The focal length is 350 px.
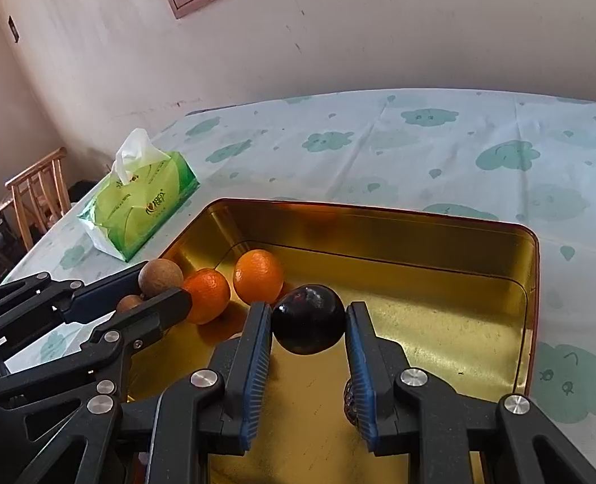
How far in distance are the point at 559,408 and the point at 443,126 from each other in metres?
0.305

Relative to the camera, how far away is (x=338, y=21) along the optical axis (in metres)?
0.528

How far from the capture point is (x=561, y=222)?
20.0 cm

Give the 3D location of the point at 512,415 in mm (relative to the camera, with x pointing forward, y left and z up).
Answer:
(60, -47, -40)

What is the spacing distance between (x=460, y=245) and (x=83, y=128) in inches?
82.89

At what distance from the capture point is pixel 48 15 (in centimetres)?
105.8

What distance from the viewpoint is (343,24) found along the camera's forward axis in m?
0.527

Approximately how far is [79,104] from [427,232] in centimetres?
193.6

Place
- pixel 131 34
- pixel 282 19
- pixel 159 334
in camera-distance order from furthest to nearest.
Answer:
pixel 131 34 → pixel 282 19 → pixel 159 334

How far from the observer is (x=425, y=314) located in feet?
0.644

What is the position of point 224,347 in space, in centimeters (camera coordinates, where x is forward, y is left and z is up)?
(9.7, 2.1, -3.1)

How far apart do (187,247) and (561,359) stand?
0.863 feet

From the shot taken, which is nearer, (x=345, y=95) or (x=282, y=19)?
(x=345, y=95)

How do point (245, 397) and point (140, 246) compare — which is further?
point (140, 246)

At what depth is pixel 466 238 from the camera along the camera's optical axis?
0.587 feet

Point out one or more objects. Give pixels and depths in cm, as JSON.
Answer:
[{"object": "gold tin tray", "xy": [423, 269], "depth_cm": 21.8}, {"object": "green tissue pack", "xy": [141, 201], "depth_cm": 34.8}, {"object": "smooth dark round fruit", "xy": [309, 318], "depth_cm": 11.3}, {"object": "wooden chair", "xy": [39, 190], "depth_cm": 106.0}]

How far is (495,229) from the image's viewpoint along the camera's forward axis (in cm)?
16.4

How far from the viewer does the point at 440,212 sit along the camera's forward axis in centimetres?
25.4
